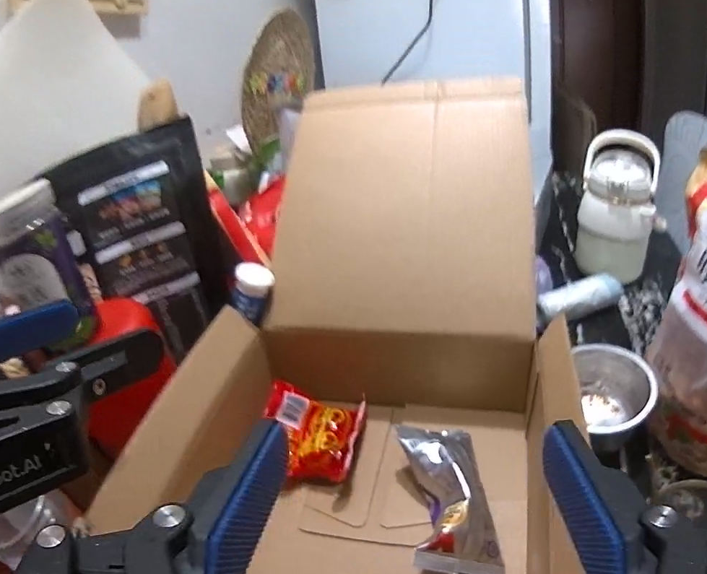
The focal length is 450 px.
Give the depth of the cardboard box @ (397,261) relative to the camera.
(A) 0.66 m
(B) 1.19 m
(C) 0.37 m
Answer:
C
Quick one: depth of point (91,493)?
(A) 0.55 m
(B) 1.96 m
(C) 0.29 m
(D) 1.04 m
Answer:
C
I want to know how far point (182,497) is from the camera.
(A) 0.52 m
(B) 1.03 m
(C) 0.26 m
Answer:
C
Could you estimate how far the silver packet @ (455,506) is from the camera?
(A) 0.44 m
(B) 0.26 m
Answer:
B
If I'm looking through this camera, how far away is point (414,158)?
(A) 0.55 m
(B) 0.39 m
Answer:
B
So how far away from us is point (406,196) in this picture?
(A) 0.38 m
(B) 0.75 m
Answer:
A
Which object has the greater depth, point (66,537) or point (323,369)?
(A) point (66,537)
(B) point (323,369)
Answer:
B
